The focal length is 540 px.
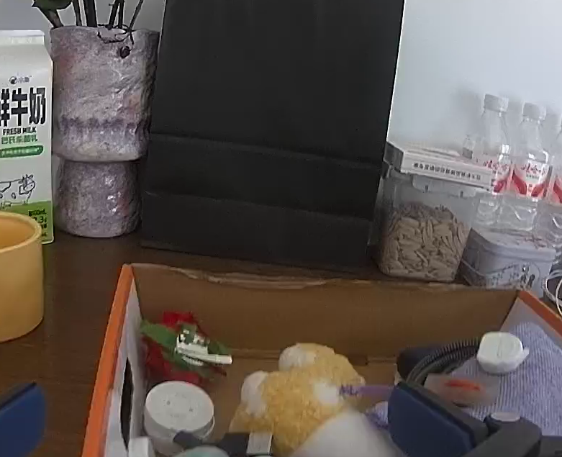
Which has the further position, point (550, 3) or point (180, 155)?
point (550, 3)

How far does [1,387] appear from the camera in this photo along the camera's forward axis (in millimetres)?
314

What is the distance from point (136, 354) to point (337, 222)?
0.323 metres

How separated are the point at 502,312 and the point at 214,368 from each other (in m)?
0.252

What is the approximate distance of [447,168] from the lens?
525 millimetres

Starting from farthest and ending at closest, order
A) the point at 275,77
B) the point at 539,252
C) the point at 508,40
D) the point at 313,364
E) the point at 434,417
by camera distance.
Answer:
the point at 508,40 → the point at 539,252 → the point at 275,77 → the point at 313,364 → the point at 434,417

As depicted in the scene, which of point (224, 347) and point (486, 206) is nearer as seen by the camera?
point (224, 347)

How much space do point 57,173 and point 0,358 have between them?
0.304 meters

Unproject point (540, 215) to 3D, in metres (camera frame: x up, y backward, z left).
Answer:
(0.021, -0.676, -0.356)

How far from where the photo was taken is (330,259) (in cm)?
60.6

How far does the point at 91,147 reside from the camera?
1.807 feet

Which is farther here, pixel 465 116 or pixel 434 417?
pixel 465 116

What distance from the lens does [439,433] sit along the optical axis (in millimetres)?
111

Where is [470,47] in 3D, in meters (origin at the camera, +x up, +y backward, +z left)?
(0.238, -0.653, -0.254)

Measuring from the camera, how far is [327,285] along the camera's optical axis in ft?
1.297

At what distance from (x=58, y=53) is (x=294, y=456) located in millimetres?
475

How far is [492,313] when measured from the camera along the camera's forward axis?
0.432 m

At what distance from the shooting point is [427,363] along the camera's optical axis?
318 millimetres

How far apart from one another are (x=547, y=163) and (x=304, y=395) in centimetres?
55.3

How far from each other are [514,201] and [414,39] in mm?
244

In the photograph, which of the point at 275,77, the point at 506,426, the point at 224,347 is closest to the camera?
the point at 506,426

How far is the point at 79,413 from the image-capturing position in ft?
1.012

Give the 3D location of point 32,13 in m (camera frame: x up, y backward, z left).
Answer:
(0.287, -0.609, 0.316)
